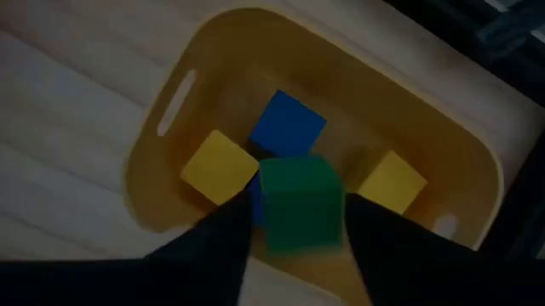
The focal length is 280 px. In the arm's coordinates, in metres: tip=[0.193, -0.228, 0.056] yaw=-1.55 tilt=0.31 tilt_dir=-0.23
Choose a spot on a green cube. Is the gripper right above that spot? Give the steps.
Green cube: pixel (300, 202)
Where the gripper would land: (301, 201)
Error right in the image ~ -0.001 m
Error up in the image ~ 0.000 m
Image right, in the arm's axes = (cos(yaw), sin(yaw)) = (cos(-1.55), sin(-1.55)) = (0.021, -1.000)
Image up, in the arm's axes = (-sin(yaw), cos(yaw)) = (1.000, 0.021)
Move = error right * image right + error up * image up = -0.001 * (0.021, -1.000) + 0.000 * (1.000, 0.021) = (0.000, 0.001) m
New position = tip + move = (0.193, -0.228) + (0.000, 0.001) = (0.193, -0.227) m
Length of the move = sqrt(0.000**2 + 0.001**2) = 0.001 m
Lined up (within 0.02 m)? 0.001 < 0.02, so yes
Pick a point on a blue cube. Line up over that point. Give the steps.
Blue cube: pixel (288, 126)
Where the gripper would land: (301, 201)
Error right in the image ~ 0.000 m
Error up in the image ~ 0.030 m
Image right, in the arm's axes = (cos(yaw), sin(yaw)) = (cos(-1.55), sin(-1.55)) = (0.021, -1.000)
Image up, in the arm's axes = (-sin(yaw), cos(yaw)) = (1.000, 0.021)
Move = error right * image right + error up * image up = 0.000 * (0.021, -1.000) + 0.030 * (1.000, 0.021) = (0.030, 0.001) m
New position = tip + move = (0.193, -0.228) + (0.030, 0.001) = (0.223, -0.227) m
Length of the move = sqrt(0.030**2 + 0.001**2) = 0.030 m
Lined up before the move (within 0.02 m)? 0.030 >= 0.02, so no
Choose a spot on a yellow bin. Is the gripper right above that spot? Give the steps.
Yellow bin: pixel (443, 153)
Where the gripper would land: (301, 201)
Error right in the image ~ 0.079 m
Error up in the image ~ 0.016 m
Image right, in the arm's axes = (cos(yaw), sin(yaw)) = (cos(-1.55), sin(-1.55)) = (0.021, -1.000)
Image up, in the arm's axes = (-sin(yaw), cos(yaw)) = (1.000, 0.021)
Move = error right * image right + error up * image up = 0.079 * (0.021, -1.000) + 0.016 * (1.000, 0.021) = (0.018, -0.079) m
New position = tip + move = (0.193, -0.228) + (0.018, -0.079) = (0.211, -0.307) m
Length of the move = sqrt(0.018**2 + (-0.079)**2) = 0.081 m
Lined up (within 0.02 m)? 0.081 >= 0.02, so no
